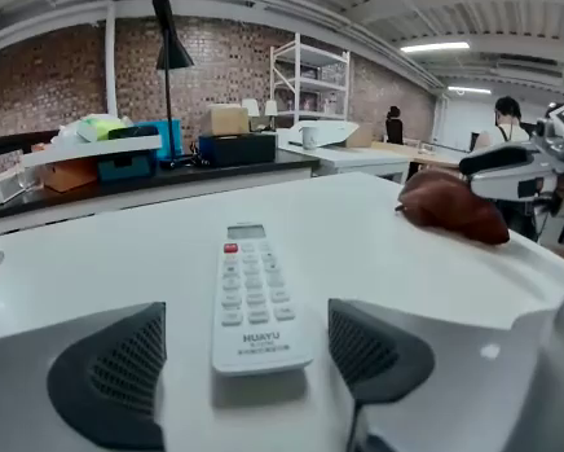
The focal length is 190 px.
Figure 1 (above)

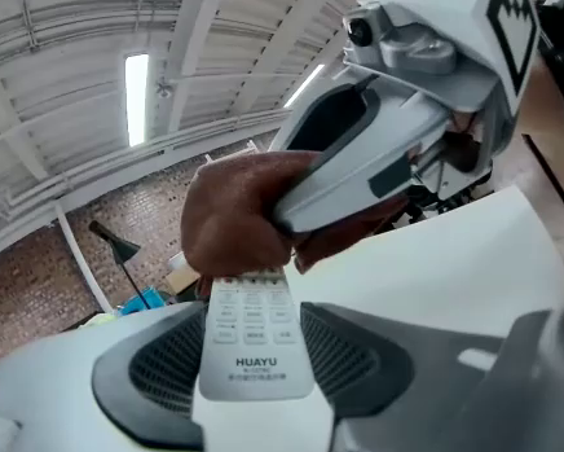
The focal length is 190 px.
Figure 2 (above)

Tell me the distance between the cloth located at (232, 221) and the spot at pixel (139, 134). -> 240.9 cm
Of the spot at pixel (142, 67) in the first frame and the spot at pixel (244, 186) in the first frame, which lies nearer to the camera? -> the spot at pixel (244, 186) in the first frame
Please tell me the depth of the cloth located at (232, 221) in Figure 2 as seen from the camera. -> 9.5 cm
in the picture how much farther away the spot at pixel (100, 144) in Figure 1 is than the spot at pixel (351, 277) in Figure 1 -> 14.6 cm
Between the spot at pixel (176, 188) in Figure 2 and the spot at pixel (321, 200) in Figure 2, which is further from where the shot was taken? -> the spot at pixel (176, 188) in Figure 2
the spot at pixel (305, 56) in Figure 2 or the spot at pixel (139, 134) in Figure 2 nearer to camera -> the spot at pixel (139, 134) in Figure 2
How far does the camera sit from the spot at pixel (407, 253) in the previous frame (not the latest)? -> 19.4 cm
